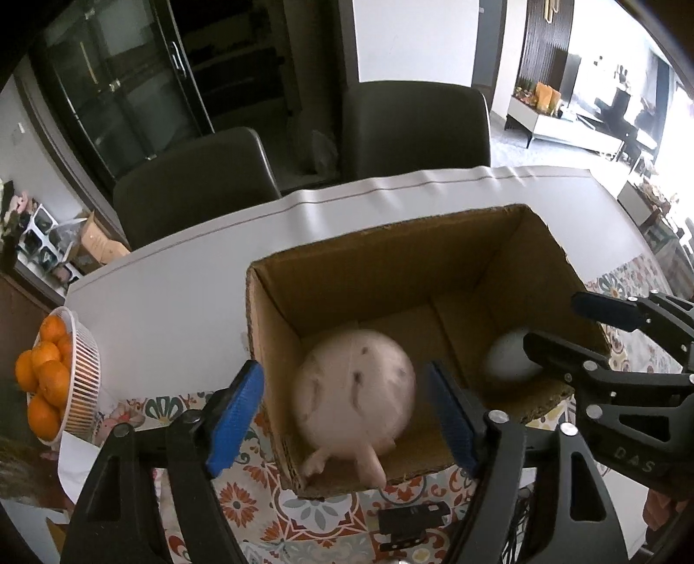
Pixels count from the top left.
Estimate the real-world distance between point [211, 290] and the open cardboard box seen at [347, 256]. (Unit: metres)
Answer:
About 0.254 metres.
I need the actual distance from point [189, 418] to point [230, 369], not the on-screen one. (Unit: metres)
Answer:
It comes to 0.249 metres.
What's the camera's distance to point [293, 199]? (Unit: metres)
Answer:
Looks like 0.420 metres.
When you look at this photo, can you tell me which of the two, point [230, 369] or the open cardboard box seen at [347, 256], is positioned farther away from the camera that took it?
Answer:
I think point [230, 369].
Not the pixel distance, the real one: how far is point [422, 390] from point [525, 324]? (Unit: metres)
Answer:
Straight line: 0.129 metres.
